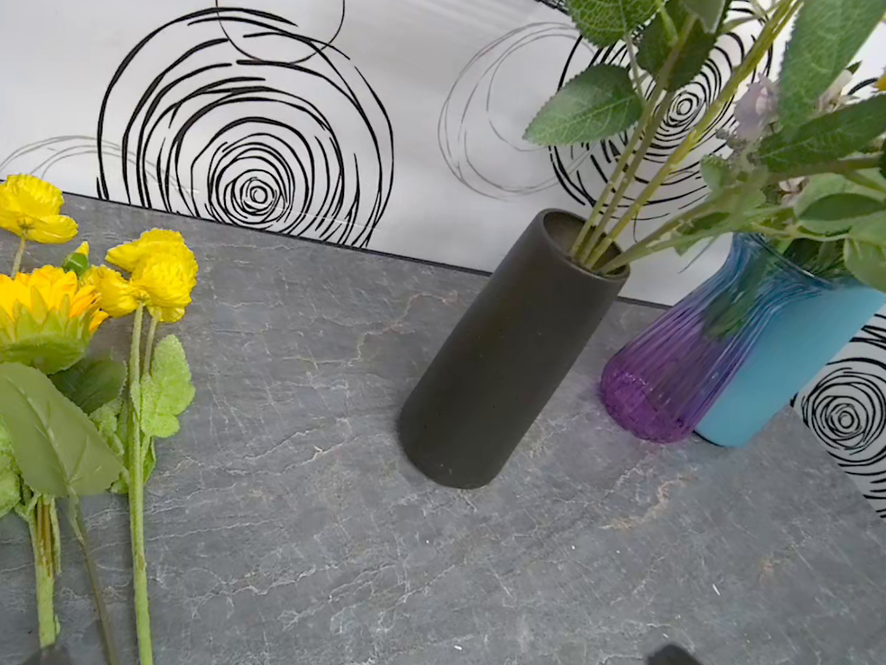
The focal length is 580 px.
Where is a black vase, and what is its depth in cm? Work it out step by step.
Pixel: (505, 357)
Opposite edges: (461, 318), (559, 384)
Size in pixels = sqrt((559 - 461)**2 + (384 - 318)**2) = 118 px
Physical size ~ 7.9 cm
Depth = focal length * physical size / size in pixels = 580 * 7.9 / 118 = 38.8 cm
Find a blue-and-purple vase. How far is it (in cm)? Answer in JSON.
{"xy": [734, 349], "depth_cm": 56.5}
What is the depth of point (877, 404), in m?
0.753
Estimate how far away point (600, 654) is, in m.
0.430
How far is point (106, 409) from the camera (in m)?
0.393
